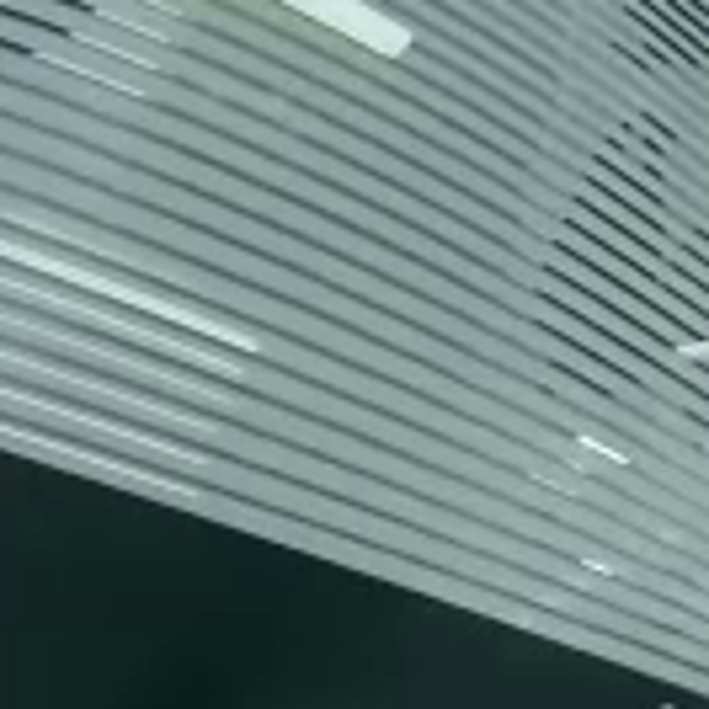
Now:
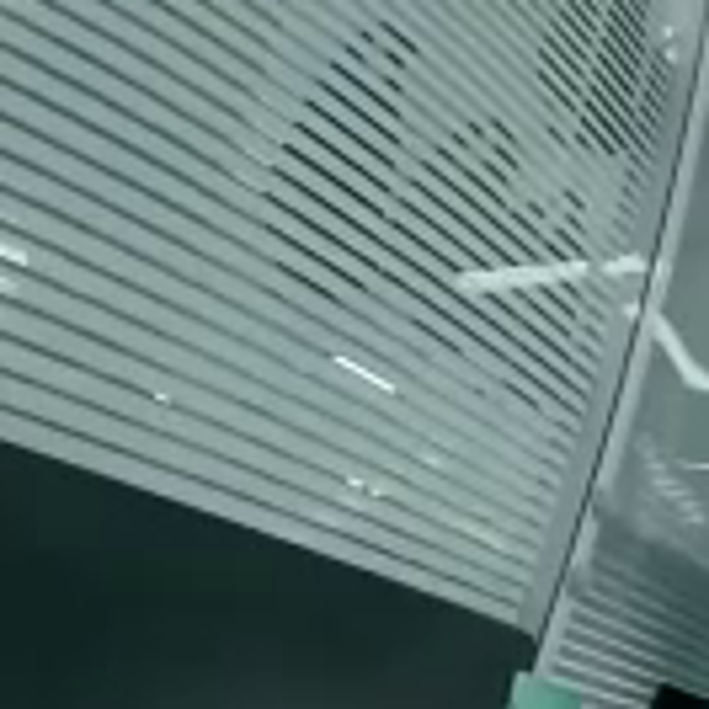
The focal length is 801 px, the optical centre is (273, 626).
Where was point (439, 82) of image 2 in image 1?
[697, 166]
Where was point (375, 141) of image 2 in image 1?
[641, 231]
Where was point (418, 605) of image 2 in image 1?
out of view
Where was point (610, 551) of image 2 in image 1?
out of view
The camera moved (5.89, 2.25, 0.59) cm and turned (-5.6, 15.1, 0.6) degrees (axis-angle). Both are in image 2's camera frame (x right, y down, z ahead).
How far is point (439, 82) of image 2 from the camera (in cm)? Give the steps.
Match in image 1: (697, 166)
Lens distortion: too large to triangulate
Depth by eye ≈ 66.7 cm
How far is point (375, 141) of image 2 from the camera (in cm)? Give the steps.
Match in image 1: (641, 231)
Lens distortion: too large to triangulate
Depth by eye ≈ 64.3 cm
